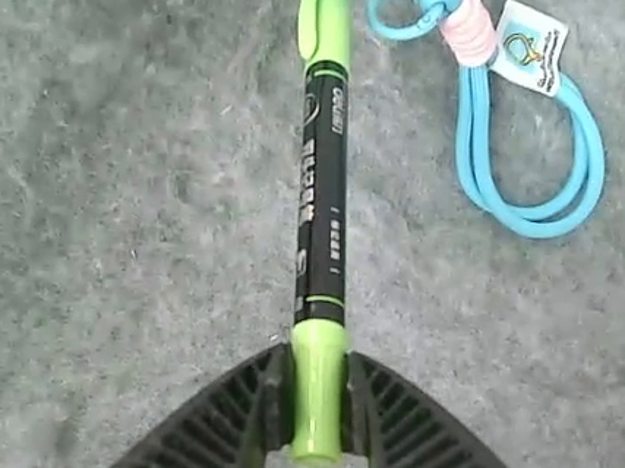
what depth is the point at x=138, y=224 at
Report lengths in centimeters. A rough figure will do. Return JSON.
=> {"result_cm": 26}
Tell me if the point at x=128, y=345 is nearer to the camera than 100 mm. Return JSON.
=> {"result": false}
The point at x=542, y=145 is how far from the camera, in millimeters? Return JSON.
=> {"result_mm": 251}
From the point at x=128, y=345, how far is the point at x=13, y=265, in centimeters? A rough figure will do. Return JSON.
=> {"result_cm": 5}
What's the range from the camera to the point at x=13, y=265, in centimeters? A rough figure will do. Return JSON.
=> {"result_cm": 26}
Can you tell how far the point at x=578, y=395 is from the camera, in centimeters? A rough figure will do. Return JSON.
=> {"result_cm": 26}
